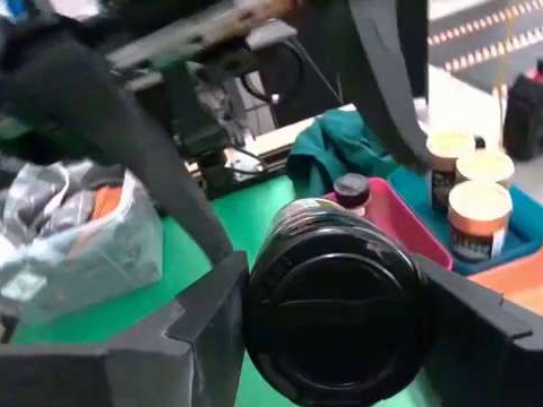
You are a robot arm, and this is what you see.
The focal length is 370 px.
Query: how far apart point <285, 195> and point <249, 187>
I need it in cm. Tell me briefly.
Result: Close to 8.3 cm.
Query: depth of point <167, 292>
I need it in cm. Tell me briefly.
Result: Around 55.3 cm.
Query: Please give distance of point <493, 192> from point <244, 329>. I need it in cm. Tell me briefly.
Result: About 37.2 cm.
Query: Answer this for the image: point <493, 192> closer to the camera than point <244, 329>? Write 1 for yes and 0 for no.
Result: 0
